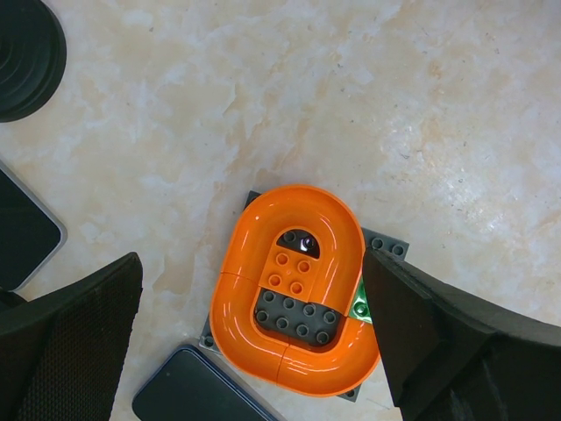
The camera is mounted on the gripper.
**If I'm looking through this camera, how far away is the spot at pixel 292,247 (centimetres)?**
Estimated at 27.2 centimetres.

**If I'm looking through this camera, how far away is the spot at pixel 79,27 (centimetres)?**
Estimated at 30.2 centimetres.

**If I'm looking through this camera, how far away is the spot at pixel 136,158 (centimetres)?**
Estimated at 30.0 centimetres.

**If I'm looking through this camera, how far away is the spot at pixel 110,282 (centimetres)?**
Estimated at 10.9 centimetres.

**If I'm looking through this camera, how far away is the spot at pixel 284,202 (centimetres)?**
Estimated at 27.1 centimetres.

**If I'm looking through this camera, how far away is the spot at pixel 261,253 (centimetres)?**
Estimated at 27.1 centimetres.

